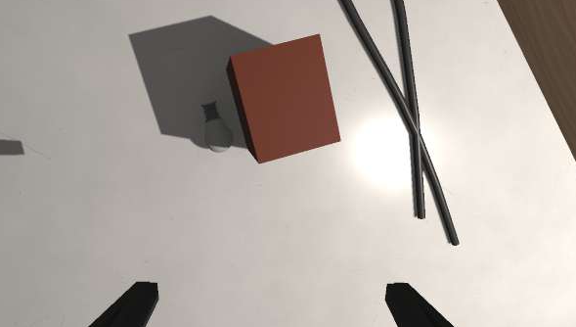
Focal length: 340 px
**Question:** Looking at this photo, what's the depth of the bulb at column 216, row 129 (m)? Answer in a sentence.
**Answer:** Seen from the camera, the bulb at column 216, row 129 lies at a depth of 0.232 m.

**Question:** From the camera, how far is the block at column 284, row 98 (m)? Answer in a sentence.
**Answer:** The depth of the block at column 284, row 98 is 0.187 m.

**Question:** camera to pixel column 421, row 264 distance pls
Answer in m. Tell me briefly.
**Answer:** Pixel column 421, row 264 is at a depth of 0.305 m.

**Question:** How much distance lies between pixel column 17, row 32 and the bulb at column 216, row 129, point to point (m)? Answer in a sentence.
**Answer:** A string stretched from pixel column 17, row 32 to the bulb at column 216, row 129 would measure 0.138 m.

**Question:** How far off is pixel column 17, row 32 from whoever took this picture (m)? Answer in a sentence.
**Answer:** The z-distance from the camera to pixel column 17, row 32 is 0.214 m.

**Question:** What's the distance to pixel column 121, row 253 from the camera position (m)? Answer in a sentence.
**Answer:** Measured from the camera, pixel column 121, row 253 is 0.249 m away.

